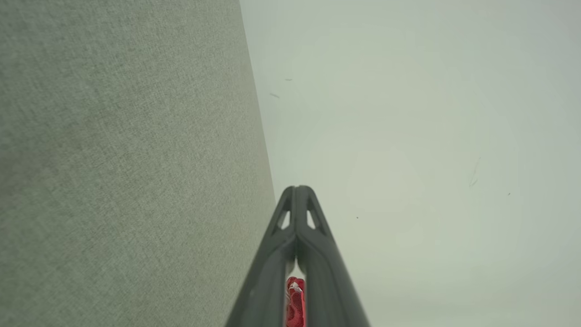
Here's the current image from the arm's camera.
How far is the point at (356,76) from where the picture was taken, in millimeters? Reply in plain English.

Around 549 millimetres.

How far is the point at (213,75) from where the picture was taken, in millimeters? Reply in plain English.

Around 303 millimetres.

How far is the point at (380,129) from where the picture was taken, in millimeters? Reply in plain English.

Around 598 millimetres.

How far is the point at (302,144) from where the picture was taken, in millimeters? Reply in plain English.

Around 631 millimetres.

